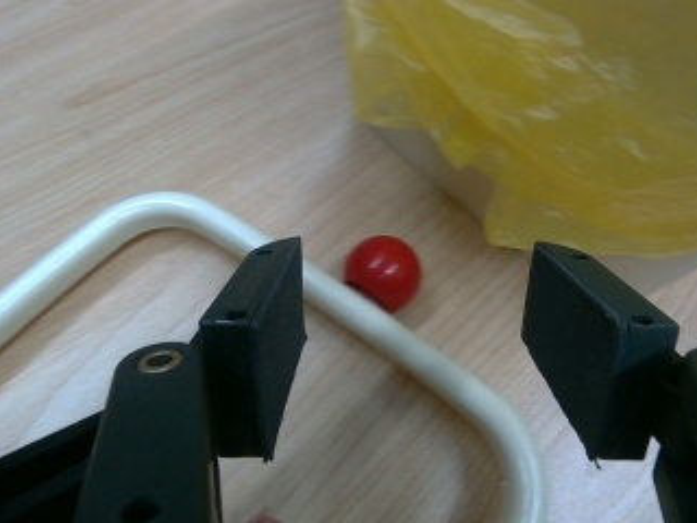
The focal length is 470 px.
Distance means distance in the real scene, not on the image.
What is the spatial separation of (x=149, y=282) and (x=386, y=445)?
9.4 cm

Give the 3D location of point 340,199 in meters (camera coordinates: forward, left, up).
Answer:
(0.178, 0.003, 0.023)

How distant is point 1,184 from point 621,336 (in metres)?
0.202

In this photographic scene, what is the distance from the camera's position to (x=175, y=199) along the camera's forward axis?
0.510 ft

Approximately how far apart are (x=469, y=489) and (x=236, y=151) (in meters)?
0.143

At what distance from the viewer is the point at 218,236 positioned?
0.499ft

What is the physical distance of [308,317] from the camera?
6.18 inches

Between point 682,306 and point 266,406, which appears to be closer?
point 266,406

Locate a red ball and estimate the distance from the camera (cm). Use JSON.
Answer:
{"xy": [384, 271], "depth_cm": 14.2}

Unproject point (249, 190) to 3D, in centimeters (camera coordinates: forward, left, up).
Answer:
(17.8, 3.7, 2.6)

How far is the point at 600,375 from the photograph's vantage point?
7.5cm

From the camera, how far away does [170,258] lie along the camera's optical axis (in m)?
0.165

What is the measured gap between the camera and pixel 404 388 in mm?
147

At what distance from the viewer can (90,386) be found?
0.477 ft

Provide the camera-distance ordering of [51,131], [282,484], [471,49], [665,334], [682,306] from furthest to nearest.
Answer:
[51,131]
[682,306]
[282,484]
[471,49]
[665,334]

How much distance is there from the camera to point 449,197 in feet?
0.589

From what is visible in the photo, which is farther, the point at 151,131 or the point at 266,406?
the point at 151,131

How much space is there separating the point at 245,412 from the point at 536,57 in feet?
0.296
